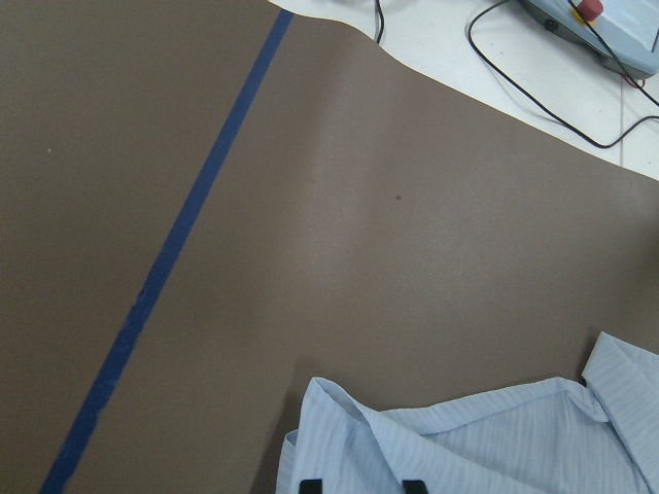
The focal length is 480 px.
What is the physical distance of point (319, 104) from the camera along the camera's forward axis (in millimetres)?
337

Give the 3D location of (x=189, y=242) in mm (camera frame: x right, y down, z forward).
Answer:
(-80, -4, 273)

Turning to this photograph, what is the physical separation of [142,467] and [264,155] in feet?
0.620

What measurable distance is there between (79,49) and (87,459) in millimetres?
239

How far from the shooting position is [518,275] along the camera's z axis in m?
0.333

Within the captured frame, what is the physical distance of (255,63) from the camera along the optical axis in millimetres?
334

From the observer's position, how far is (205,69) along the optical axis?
1.048ft

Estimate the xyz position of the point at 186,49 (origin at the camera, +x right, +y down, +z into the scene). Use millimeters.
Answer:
(-96, -134, 321)

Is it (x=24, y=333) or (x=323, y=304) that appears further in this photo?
(x=323, y=304)

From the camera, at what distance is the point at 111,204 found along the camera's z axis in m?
0.268

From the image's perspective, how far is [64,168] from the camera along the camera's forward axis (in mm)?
268

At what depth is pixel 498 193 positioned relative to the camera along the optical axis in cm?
35.5

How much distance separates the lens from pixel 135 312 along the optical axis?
0.823ft

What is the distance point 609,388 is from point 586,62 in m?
0.477

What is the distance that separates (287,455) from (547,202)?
266 millimetres

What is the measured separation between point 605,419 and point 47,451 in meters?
0.323

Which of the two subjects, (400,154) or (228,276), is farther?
(400,154)

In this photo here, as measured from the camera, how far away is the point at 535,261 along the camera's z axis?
0.342 metres

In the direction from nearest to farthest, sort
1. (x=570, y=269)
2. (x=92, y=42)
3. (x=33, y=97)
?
(x=33, y=97)
(x=92, y=42)
(x=570, y=269)

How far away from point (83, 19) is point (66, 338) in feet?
0.676

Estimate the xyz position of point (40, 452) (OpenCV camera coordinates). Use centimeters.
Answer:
(-13.2, 9.2, 21.7)

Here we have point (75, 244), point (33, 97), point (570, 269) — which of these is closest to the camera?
point (75, 244)

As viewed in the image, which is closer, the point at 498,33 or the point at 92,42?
the point at 92,42
